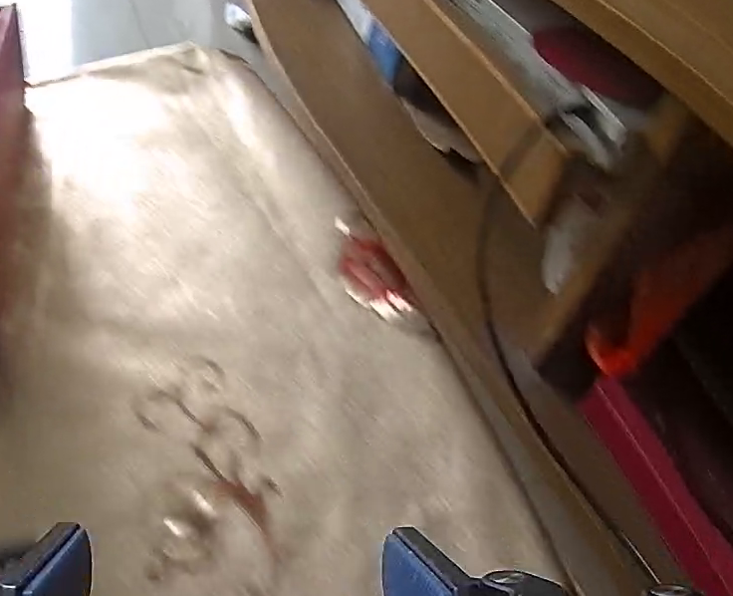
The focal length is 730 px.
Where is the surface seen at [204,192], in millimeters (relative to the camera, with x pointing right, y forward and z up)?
(-77, 350, 51)

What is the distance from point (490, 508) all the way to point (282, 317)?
11.5 centimetres

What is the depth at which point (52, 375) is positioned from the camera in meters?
0.268

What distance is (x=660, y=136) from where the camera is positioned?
0.382m

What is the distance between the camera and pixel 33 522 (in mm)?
229

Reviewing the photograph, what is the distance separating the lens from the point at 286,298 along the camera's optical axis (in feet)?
1.036

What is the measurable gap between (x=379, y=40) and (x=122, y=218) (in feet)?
1.632

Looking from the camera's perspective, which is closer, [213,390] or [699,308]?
[213,390]

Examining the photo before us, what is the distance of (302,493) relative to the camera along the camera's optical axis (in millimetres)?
259

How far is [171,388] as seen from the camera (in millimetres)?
276

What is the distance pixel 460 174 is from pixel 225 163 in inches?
13.63

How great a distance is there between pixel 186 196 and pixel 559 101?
0.227 metres

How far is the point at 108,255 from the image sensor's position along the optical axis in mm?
314

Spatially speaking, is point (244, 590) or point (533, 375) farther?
point (533, 375)

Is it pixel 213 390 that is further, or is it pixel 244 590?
pixel 213 390

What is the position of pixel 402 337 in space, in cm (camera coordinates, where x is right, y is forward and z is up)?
(1.5, 31.5, -1.6)

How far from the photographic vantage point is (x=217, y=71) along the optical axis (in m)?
0.419

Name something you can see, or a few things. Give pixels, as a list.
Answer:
- long wooden TV cabinet (591, 26)
